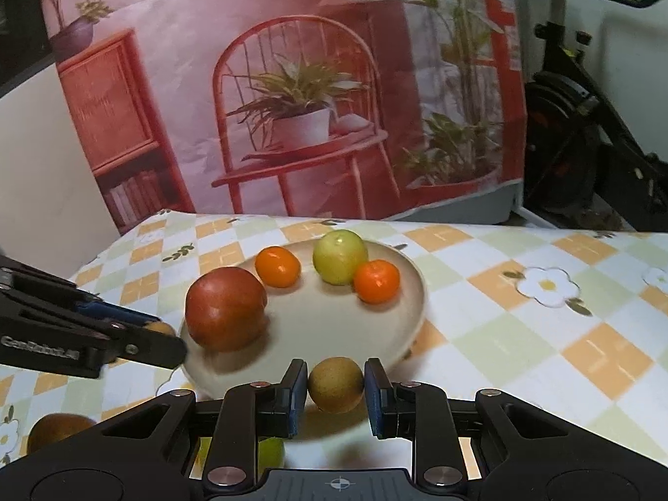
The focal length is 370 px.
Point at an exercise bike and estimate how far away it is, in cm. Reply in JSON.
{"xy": [572, 164], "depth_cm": 96.9}
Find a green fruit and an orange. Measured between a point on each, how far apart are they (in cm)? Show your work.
Green fruit: at (340, 250), depth ≈ 30.6 cm
Orange: at (375, 281), depth ≈ 28.5 cm
Offset across the image ≈ 3.8 cm
Depth offset = 30.6 - 28.5 = 2.1 cm
Total distance = sqrt(offset across the image^2 + depth offset^2) = sqrt(3.8^2 + 2.1^2) = 4.3 cm
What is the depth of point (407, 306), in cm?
27.7
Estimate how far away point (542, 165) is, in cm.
108.8
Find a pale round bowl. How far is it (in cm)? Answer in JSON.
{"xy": [318, 321], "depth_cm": 29.4}
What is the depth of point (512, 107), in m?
0.962
